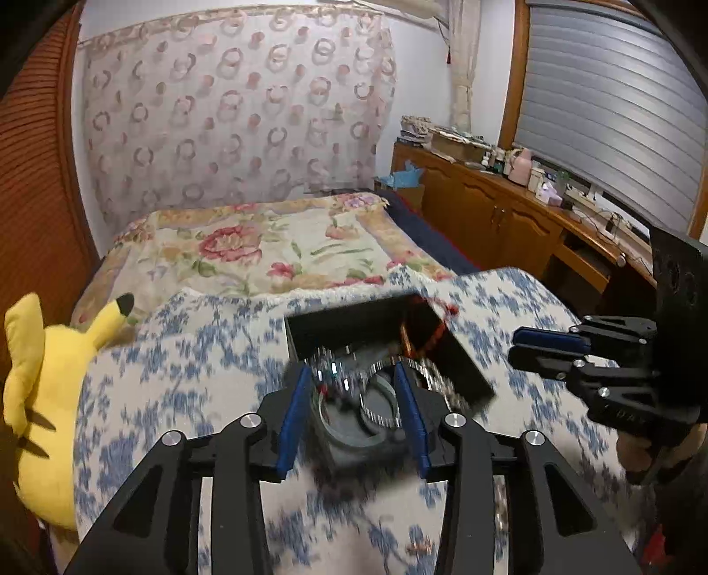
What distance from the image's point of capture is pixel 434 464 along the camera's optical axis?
0.063 metres

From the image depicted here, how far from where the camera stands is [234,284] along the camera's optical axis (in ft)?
2.442

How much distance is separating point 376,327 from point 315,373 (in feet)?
0.240

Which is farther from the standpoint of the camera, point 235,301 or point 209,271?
point 209,271

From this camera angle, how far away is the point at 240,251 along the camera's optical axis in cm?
90.2

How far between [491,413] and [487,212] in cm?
146.0

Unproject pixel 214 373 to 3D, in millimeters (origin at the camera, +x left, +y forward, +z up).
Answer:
(132, 227, -68)

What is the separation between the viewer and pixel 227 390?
0.217 metres

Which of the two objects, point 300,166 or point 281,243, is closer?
point 281,243

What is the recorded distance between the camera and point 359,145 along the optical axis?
1.854 metres

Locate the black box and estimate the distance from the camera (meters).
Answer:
[460,367], 0.209 meters

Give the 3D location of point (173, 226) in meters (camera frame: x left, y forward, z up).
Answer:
(0.789, 0.968, 0.325)

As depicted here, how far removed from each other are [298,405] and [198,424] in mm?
160

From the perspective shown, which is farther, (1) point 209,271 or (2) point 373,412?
(1) point 209,271

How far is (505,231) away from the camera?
4.247ft

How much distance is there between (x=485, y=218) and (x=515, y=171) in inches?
15.42

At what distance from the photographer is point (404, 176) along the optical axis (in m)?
1.740

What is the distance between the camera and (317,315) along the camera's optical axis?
22.5 centimetres
